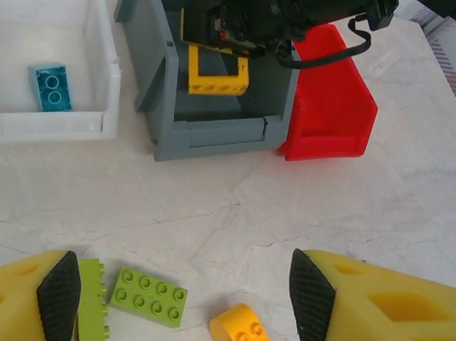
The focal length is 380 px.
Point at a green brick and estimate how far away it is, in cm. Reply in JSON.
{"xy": [147, 296], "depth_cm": 32.4}
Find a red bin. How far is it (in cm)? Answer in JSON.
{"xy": [328, 102], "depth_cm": 52.4}
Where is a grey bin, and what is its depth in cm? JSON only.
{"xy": [141, 30], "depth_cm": 42.1}
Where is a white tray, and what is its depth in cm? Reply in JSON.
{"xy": [47, 125], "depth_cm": 34.9}
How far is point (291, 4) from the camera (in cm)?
29.2
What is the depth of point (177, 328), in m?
0.34
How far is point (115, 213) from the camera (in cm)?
37.0
